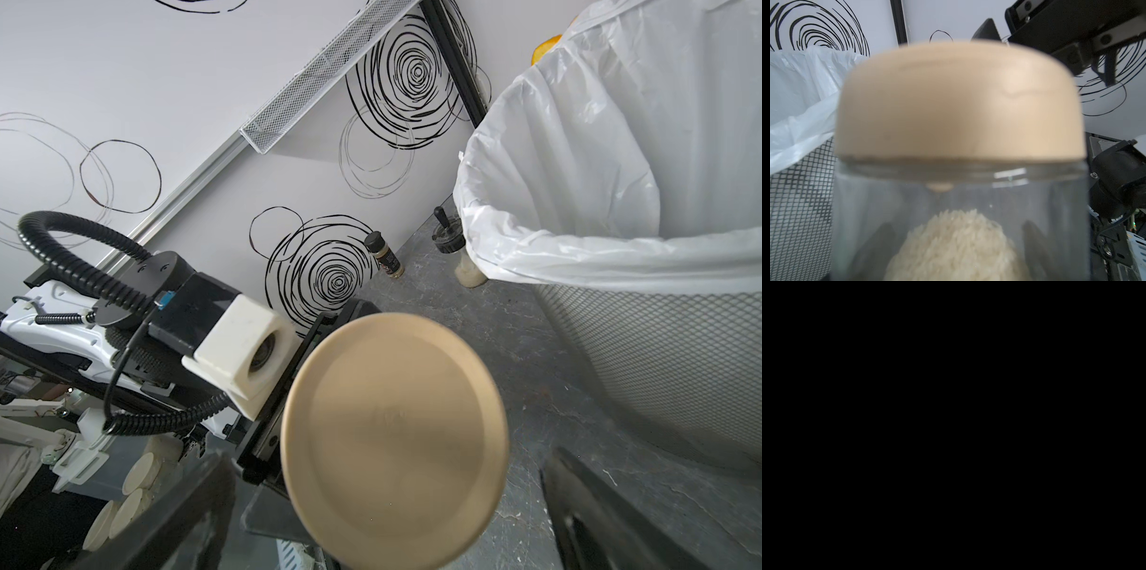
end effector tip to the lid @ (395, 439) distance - 1.0 centimetres
